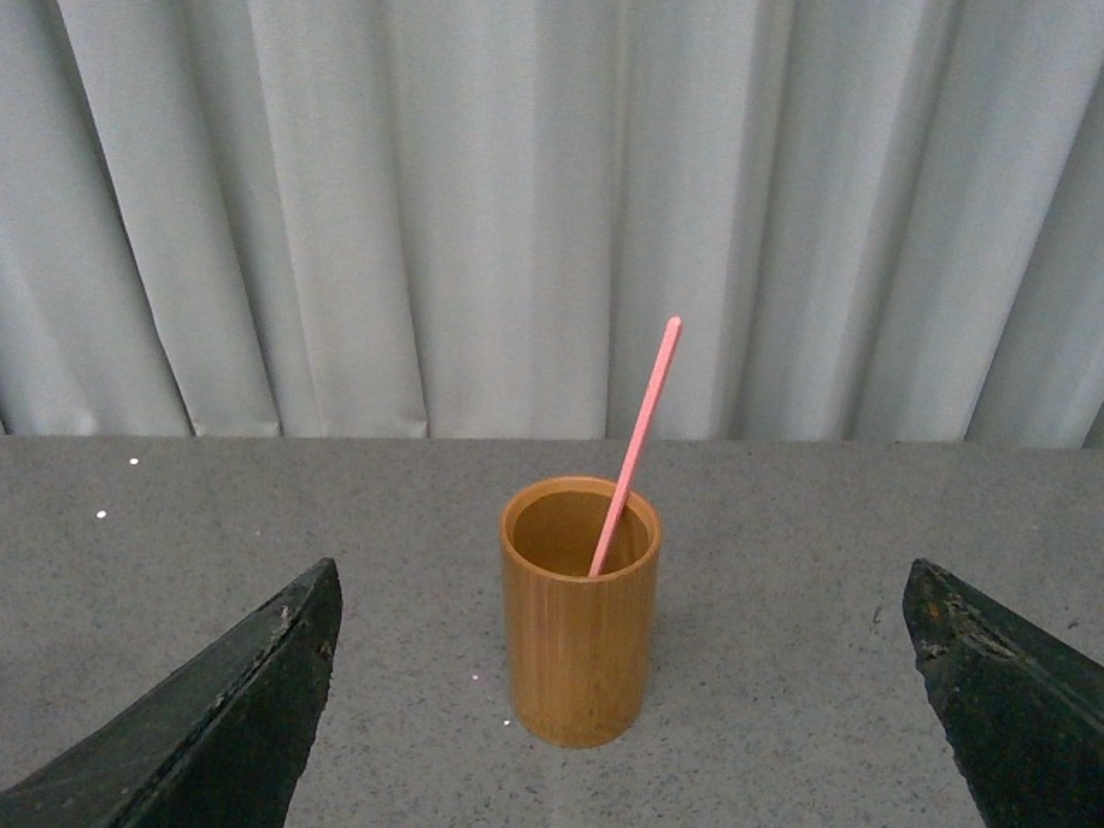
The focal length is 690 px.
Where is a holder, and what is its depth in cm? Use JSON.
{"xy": [582, 640], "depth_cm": 33.7}
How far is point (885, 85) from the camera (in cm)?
51.4
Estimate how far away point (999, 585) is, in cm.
49.3
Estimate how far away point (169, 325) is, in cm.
59.0
